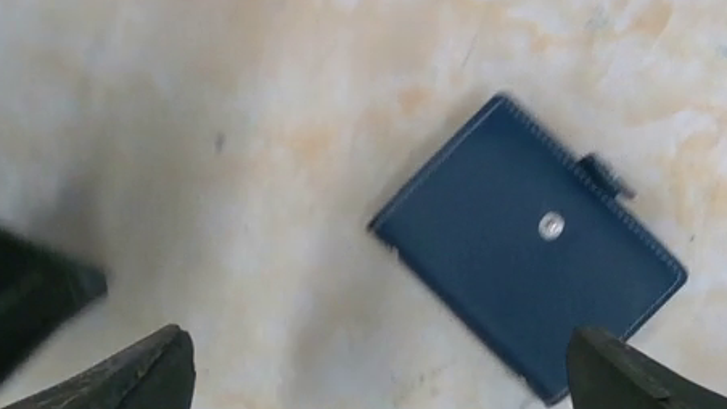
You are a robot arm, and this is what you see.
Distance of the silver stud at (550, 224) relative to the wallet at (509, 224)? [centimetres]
Approximately 1.6 centimetres
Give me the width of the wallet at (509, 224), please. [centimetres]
Approximately 10.4 centimetres
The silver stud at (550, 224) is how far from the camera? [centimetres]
Approximately 27.1 centimetres
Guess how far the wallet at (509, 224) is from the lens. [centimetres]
Approximately 27.2 centimetres
